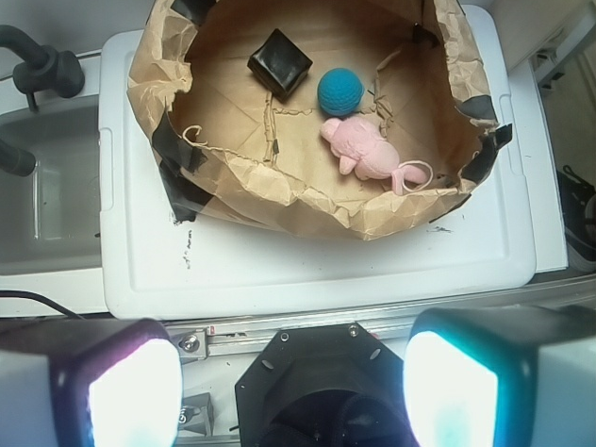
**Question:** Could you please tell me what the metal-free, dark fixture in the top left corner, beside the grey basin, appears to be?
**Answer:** A dark grey faucet.

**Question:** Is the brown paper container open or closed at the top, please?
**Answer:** Open at the top.

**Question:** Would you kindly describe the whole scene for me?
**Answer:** A crumpled brown paper container patched with black tape sits on a white plastic surface, holding a black block, a blue textured ball and a pink toy animal. A grey sink is on the left, and parts of the gripper with glowing lights show along the bottom edge.

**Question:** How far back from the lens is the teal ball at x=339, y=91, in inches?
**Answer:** 10.8 in

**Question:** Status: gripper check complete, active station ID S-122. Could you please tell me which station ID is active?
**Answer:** The active station ID is S-122.

